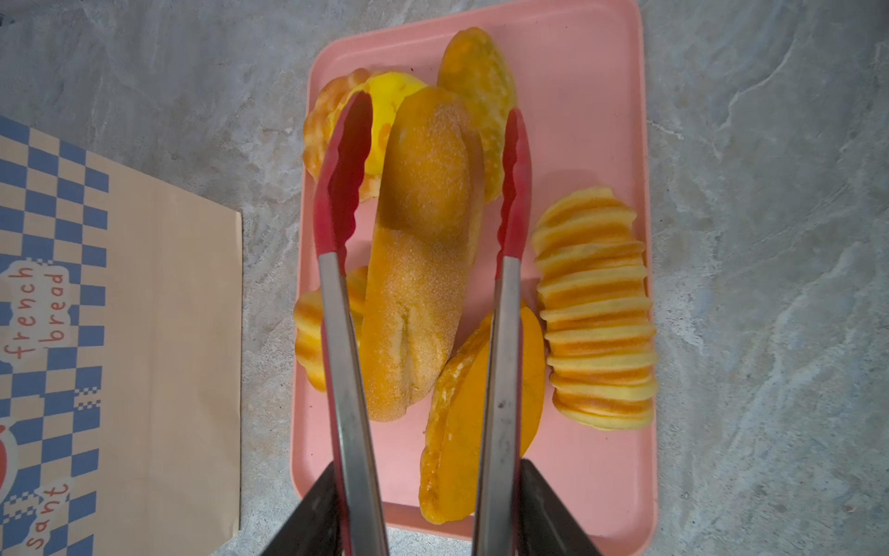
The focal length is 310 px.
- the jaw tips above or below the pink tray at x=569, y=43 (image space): below
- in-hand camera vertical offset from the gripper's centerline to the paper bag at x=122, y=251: up: 21 millimeters
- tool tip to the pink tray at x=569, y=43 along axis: 235 millimeters
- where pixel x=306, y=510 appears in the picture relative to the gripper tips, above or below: below
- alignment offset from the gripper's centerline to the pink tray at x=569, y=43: right: 112 millimeters and up: 145 millimeters
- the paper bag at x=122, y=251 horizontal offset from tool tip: left: 202 millimeters
